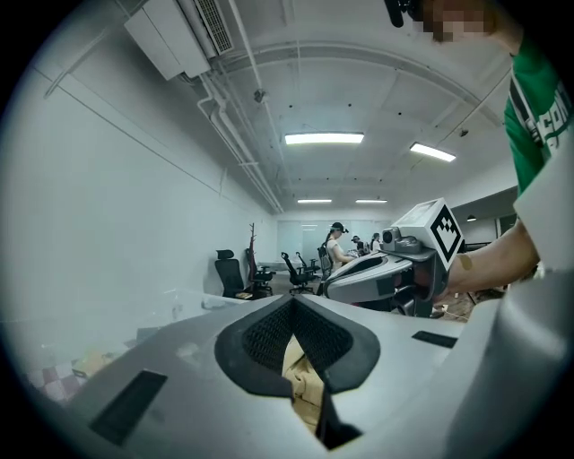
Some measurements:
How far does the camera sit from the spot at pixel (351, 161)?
About 3.563 m.
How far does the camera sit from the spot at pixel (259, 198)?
About 4.402 m.
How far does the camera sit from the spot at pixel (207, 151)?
About 1.837 m.
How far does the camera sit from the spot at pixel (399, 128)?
About 2.004 m.
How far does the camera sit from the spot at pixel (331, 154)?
About 3.320 m.
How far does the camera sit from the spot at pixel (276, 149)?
About 3.199 m.
